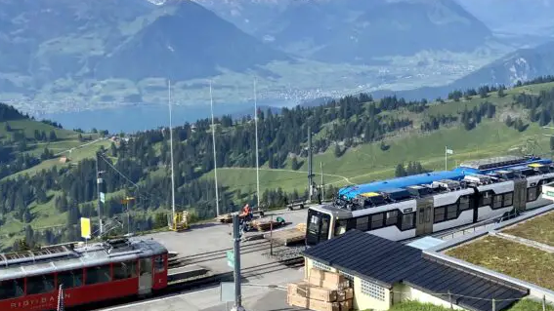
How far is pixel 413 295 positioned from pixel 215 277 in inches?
694

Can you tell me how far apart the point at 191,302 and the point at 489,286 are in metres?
18.2

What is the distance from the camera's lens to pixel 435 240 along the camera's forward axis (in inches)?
1603

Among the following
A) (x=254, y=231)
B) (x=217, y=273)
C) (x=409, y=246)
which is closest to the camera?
(x=409, y=246)

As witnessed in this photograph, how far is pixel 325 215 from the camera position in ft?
149

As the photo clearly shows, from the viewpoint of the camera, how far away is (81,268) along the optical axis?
39.0 meters

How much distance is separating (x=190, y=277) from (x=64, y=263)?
364 inches

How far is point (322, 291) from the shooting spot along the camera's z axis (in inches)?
1412

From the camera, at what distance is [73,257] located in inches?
1562

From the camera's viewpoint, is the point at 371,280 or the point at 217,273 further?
the point at 217,273

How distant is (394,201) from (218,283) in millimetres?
12945

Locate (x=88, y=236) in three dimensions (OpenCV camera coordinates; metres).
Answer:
(-13.41, 5.74, 51.33)

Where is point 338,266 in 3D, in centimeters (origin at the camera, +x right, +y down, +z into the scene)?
(317, 567, 3589)

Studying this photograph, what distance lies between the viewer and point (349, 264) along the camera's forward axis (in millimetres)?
35468

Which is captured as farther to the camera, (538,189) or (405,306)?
(538,189)

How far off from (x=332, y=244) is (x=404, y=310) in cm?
927

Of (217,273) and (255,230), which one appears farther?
(255,230)

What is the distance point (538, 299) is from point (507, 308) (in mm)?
1479

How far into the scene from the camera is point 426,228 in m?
48.8

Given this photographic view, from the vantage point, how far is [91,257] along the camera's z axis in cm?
3987

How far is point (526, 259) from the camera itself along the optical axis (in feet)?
105

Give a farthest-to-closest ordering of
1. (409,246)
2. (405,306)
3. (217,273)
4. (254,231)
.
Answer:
(254,231)
(217,273)
(409,246)
(405,306)

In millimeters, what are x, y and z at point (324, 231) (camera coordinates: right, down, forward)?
(3133, 4916, 45385)
